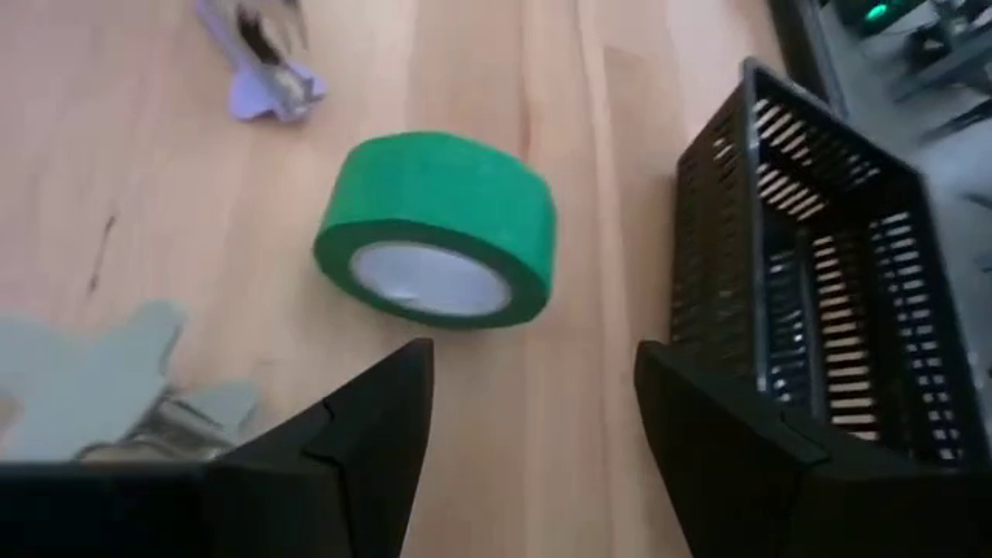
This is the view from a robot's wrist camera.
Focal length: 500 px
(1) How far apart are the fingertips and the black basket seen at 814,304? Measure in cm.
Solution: 19 cm
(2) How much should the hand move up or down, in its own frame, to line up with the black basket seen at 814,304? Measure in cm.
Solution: 4 cm down
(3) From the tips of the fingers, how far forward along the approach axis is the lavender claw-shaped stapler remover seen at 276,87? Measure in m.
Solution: 0.07 m
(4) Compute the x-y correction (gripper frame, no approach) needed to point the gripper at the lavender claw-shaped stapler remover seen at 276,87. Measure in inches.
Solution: 3 in to the left, 2 in up
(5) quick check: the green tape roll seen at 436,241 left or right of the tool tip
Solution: Left
